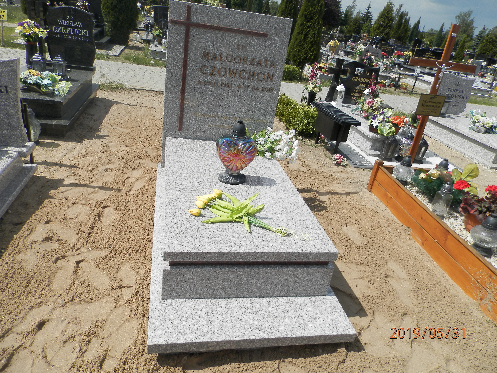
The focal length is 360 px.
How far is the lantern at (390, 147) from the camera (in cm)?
451.7
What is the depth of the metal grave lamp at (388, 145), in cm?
451.7
